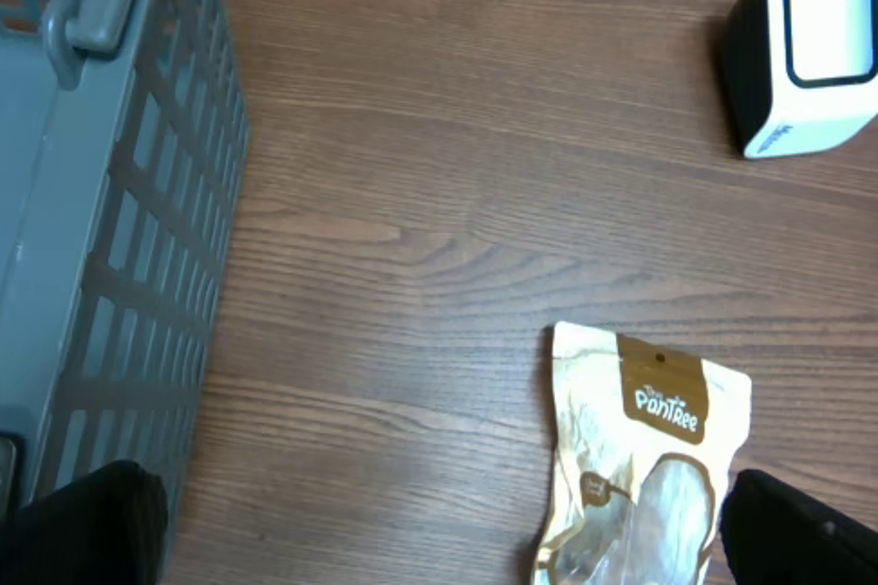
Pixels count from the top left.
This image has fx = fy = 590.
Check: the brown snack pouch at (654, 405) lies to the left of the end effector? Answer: no
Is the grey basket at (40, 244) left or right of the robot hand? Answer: left
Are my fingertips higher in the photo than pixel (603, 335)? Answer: no
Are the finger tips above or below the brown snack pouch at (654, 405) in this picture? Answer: below
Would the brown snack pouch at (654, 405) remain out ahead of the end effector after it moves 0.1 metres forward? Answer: yes
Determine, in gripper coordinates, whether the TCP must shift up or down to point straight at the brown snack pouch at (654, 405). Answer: down
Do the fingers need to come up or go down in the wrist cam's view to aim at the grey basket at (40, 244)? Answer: up
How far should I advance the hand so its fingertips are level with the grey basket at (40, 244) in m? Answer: 0.069 metres
